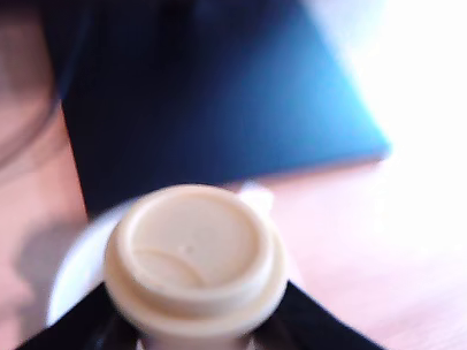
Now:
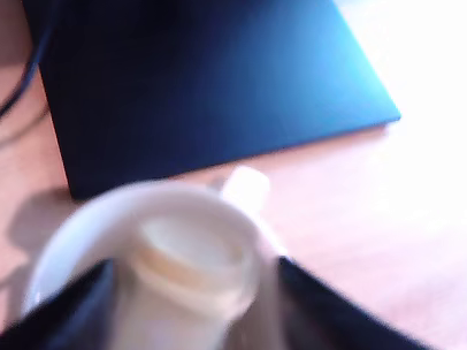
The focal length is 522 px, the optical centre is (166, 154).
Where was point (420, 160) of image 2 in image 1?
[414, 190]
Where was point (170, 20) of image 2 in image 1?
[180, 61]
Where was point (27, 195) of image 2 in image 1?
[46, 217]
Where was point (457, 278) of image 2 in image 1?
[452, 300]
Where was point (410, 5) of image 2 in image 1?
[402, 50]
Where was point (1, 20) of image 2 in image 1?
[26, 60]
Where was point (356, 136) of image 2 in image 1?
[353, 167]
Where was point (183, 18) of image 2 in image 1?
[192, 60]
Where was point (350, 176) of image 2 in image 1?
[348, 204]
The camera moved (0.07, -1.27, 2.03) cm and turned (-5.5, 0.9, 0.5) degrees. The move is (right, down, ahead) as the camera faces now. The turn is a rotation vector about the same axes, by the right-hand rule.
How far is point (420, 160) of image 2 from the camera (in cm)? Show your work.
Same point in image 1: (414, 190)
Lens distortion: small
Corrected for the turn = (414, 190) rotated by (5.5, -0.9, -0.5) degrees = (404, 138)
Parallax in y = 138 − 160 = -22 px
Pixels from centre = 138 − 154 = -16 px
Depth = (focal length × move down − pixels from centre × move ahead) ÷ parallax = (522 × (-1.27) − (-16) × 2.03) ÷ (-22) = (-662.94 − (-32.48)) ÷ (-22) = -630.46 ÷ (-22) = 28.7 cm
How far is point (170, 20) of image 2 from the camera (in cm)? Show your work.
Same point in image 1: (180, 61)
Lens distortion: small
Corrected for the turn = (180, 61) rotated by (5.5, -0.9, -0.5) degrees = (171, 8)
Parallax in y = 8 − 20 = -12 px
Pixels from centre = 8 − 154 = -146 px
Depth = (focal length × move down − pixels from centre × move ahead) ÷ parallax = (522 × (-1.27) − (-146) × 2.03) ÷ (-12) = (-662.94 − (-296.38)) ÷ (-12) = -366.56 ÷ (-12) = 30.5 cm
